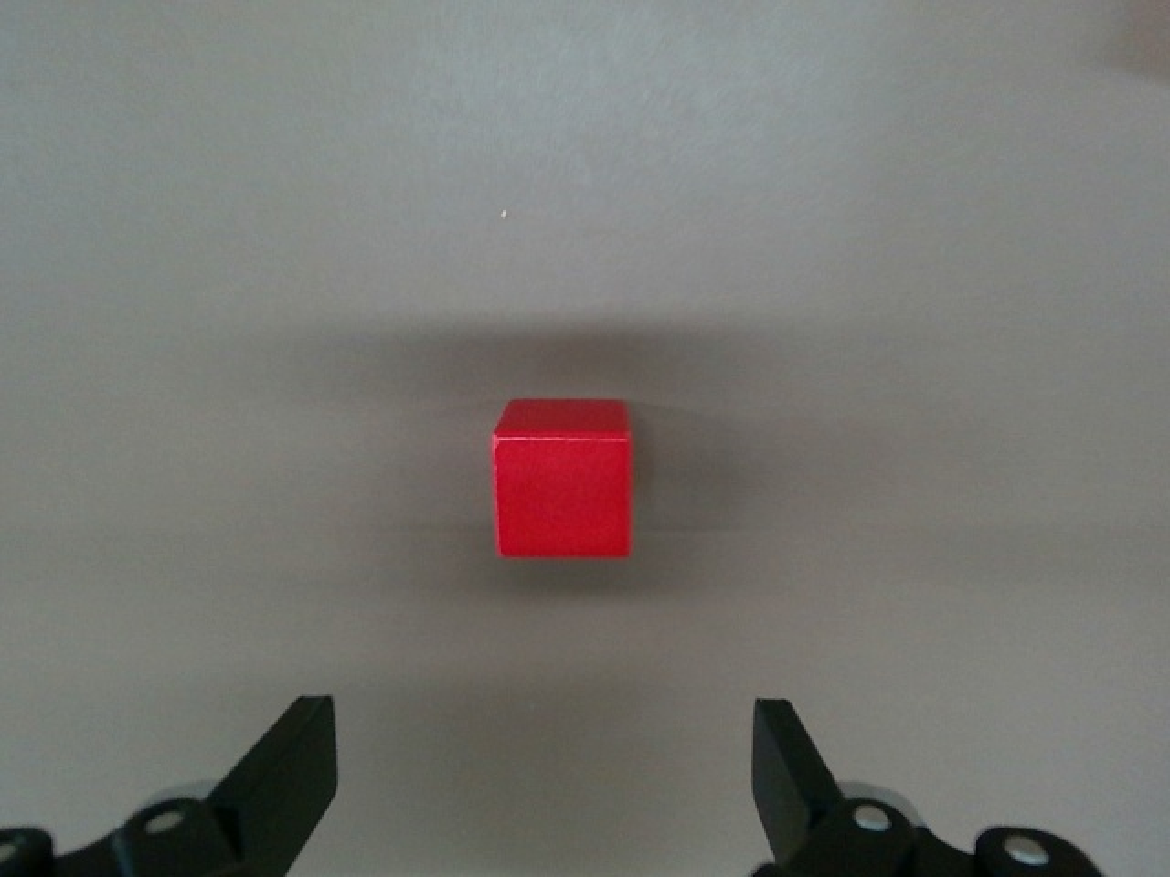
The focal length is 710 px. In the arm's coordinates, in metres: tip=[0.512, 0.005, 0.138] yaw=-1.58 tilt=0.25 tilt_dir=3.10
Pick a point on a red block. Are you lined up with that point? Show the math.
Red block: pixel (562, 452)
Where the gripper would land: (563, 526)
Error right in the picture ~ 0.001 m
Error up in the picture ~ 0.028 m
Picture right, in the arm's axes = (cos(yaw), sin(yaw)) = (cos(-1.58), sin(-1.58)) = (-0.009, -1.000)
Picture up, in the arm's axes = (-sin(yaw), cos(yaw)) = (1.000, -0.009)
Move = error right * picture right + error up * picture up = 0.001 * (-0.009, -1.000) + 0.028 * (1.000, -0.009) = (0.028, -0.001) m
New position = tip + move = (0.512, 0.005) + (0.028, -0.001) = (0.540, 0.004) m
Distance to move = sqrt(0.028**2 + (-0.001)**2) = 0.028 m
Lined up (within 0.02 m)? 0.028 >= 0.02, so no
